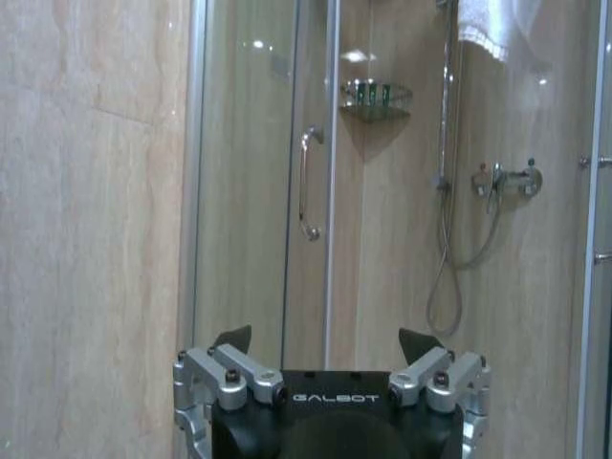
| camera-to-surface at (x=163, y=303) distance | 813 millimeters |
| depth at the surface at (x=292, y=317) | 597 millimeters |
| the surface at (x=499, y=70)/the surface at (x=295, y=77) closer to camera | The surface at (x=295, y=77) |
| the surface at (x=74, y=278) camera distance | 677 millimeters |
